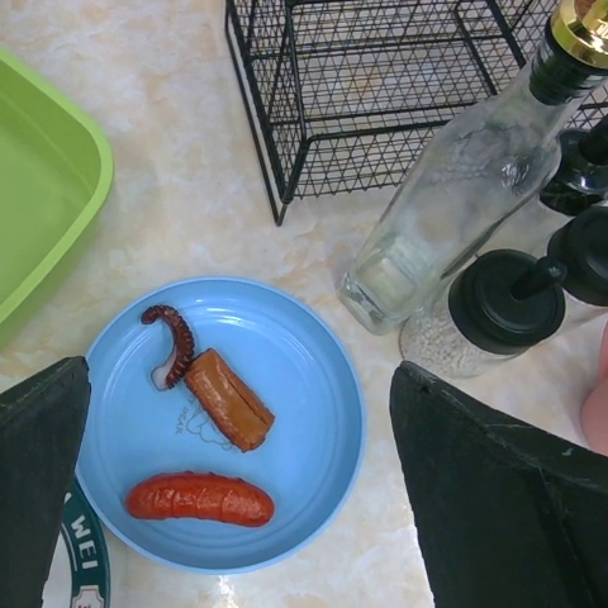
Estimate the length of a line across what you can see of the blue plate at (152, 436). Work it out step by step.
Physical span ≈ 19.8 cm
Opposite edges: (208, 573), (238, 279)
Span in the image = √((238 − 208)² + (573 − 279)²) = 296 px
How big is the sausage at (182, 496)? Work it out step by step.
Physical span ≈ 9.1 cm
Opposite edges: (130, 492), (273, 503)
Span in the image = √((273 − 130)² + (503 − 492)²) = 143 px
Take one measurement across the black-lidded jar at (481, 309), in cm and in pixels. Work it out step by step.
Physical span ≈ 5.9 cm
Opposite edges: (459, 273), (511, 357)
Span in the image = √((511 − 459)² + (357 − 273)²) = 99 px
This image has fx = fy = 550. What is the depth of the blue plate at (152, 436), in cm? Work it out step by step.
Distance = focal length × physical span / span in the image = 550 × 19.8 / 296 = 36.8 cm
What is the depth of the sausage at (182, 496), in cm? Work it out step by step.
Distance = focal length × physical span / span in the image = 550 × 9.1 / 143 = 35.0 cm
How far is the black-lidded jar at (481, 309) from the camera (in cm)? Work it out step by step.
Distance = focal length × physical span / span in the image = 550 × 5.9 / 99 = 32.8 cm
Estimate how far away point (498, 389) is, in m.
0.42
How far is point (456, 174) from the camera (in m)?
0.26
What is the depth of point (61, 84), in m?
0.49
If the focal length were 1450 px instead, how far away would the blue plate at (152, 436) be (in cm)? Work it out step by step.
Distance = focal length × physical span / span in the image = 1450 × 19.8 / 296 = 97.0 cm
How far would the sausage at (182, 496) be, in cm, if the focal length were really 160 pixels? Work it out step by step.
Distance = focal length × physical span / span in the image = 160 × 9.1 / 143 = 10.2 cm
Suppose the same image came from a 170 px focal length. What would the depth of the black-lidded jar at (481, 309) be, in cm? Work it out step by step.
Distance = focal length × physical span / span in the image = 170 × 5.9 / 99 = 10.1 cm
